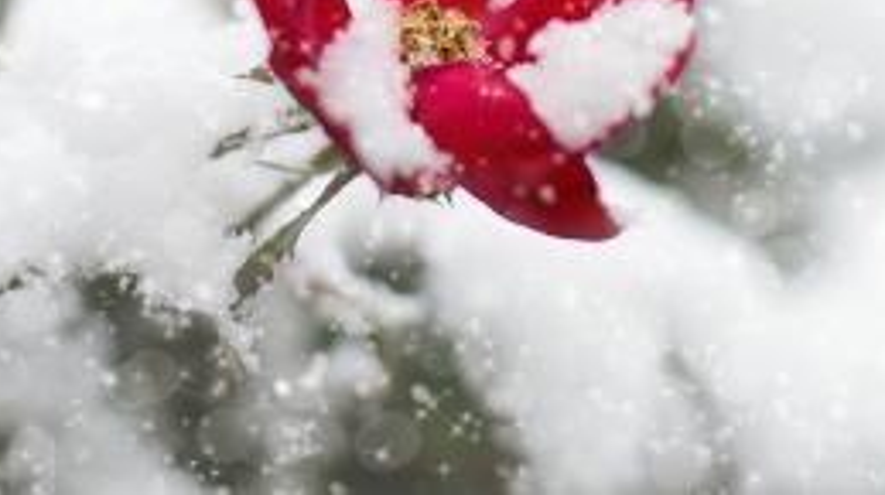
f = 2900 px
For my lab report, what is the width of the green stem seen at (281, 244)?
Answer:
0.3 centimeters.
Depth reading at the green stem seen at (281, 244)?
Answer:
33.5 centimeters.
